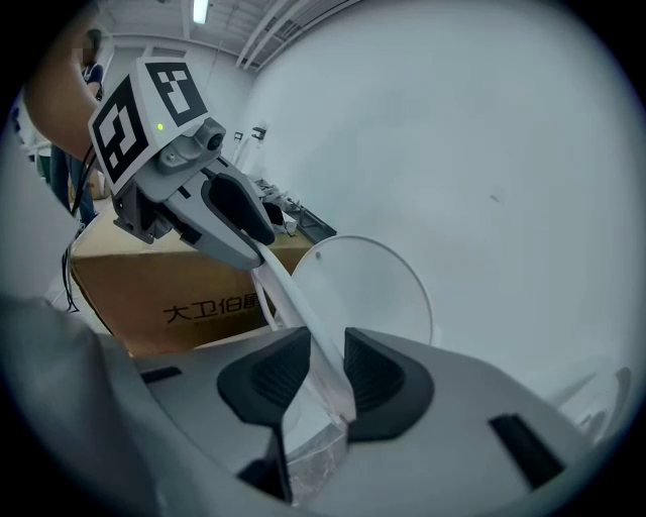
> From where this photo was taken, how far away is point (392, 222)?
About 467 mm
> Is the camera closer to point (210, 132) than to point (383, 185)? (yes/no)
Yes
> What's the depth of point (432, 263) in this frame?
About 386 mm
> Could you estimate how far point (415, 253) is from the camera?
About 420 mm
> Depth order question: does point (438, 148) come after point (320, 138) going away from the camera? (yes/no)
No
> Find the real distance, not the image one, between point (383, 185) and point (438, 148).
About 214 mm
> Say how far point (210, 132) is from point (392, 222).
About 491 mm
